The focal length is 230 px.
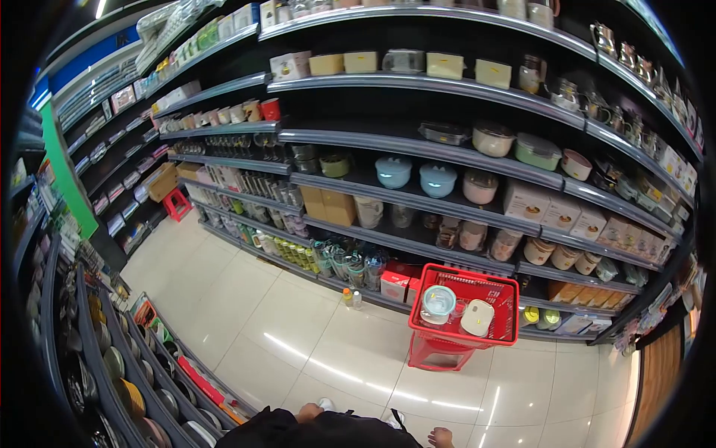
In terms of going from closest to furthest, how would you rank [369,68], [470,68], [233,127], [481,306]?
[470,68]
[369,68]
[481,306]
[233,127]

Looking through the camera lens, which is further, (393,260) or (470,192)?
(393,260)

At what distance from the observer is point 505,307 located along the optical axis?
89.9cm

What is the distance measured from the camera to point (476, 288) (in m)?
0.99

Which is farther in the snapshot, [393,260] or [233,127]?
[393,260]

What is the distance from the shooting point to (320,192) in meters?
1.14

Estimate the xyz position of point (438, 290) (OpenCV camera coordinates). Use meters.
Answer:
(0.350, 0.350, 0.991)

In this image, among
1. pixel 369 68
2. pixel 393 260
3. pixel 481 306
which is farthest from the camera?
pixel 393 260

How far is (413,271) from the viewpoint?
1.41 metres

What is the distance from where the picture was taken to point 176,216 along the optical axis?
243.0cm

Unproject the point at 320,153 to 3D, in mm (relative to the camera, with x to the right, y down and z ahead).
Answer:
(-207, -294, 1080)

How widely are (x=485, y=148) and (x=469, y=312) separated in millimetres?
709

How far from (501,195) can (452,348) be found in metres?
0.75

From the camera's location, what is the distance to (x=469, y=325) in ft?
2.80

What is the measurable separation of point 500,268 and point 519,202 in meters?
0.38

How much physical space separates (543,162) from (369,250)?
1.05 metres

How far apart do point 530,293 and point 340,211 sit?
1.73 m

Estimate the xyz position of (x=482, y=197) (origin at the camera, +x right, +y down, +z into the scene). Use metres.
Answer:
(0.476, -0.067, 0.832)

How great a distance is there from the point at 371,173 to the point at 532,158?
683 mm

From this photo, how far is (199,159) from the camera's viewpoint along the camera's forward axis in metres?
1.48

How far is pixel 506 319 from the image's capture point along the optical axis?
0.85 metres

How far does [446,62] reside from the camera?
0.56m

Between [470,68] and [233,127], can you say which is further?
[233,127]
